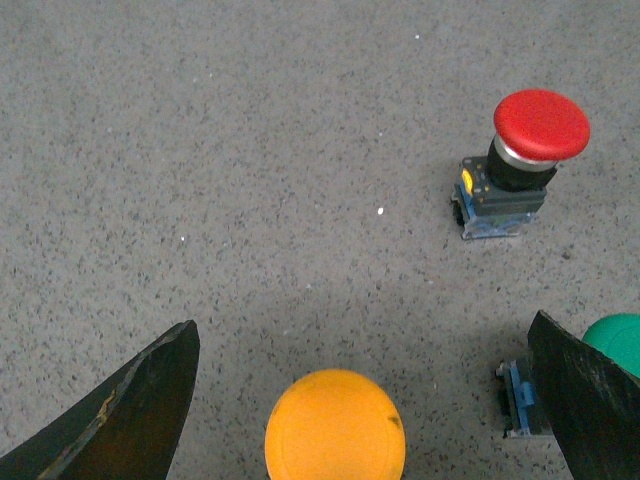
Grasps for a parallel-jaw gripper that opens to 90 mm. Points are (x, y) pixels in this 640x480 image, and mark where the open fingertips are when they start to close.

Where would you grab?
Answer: [[456, 141], [578, 197]]

